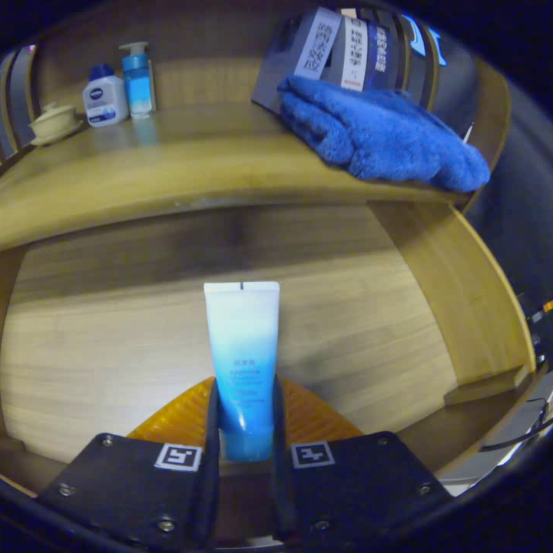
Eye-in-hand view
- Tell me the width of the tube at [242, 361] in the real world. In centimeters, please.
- 3.1 centimeters
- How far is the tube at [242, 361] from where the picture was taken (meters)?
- 0.119 meters
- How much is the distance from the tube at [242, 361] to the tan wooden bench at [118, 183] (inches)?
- 5.6 inches
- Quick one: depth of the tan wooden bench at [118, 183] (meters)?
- 0.134 meters
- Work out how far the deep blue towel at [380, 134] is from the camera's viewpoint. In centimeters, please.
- 11.2 centimeters
